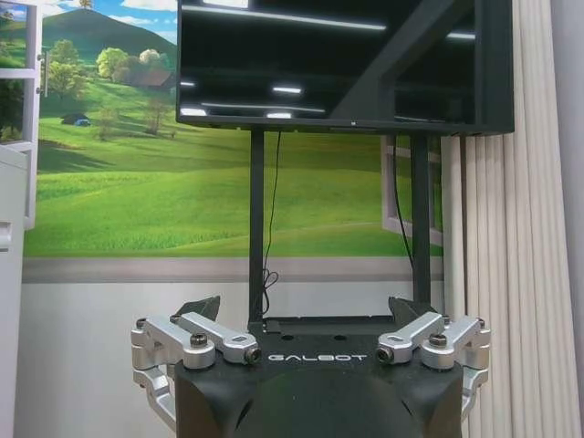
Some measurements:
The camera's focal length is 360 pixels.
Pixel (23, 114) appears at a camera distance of 1180 millimetres.
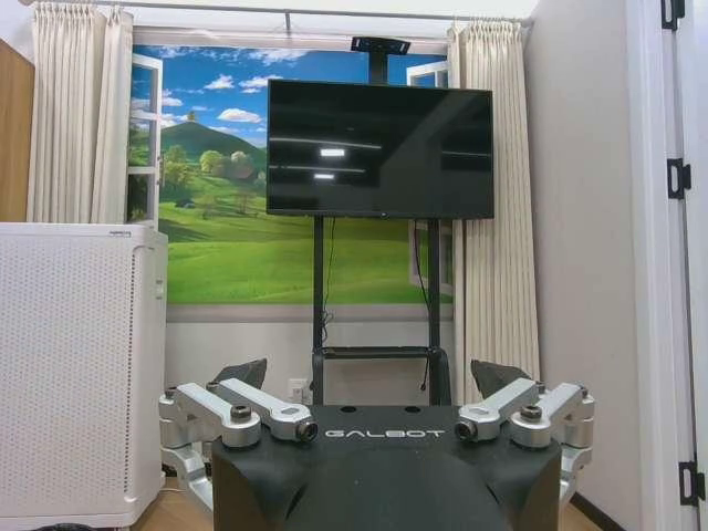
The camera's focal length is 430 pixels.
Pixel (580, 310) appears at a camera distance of 1659 millimetres.
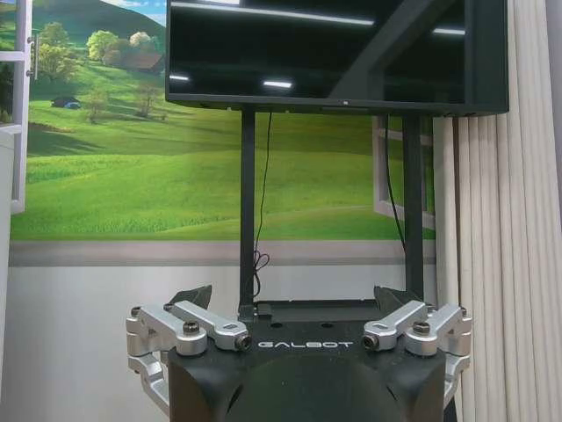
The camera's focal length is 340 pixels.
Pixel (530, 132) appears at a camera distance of 1057 millimetres.
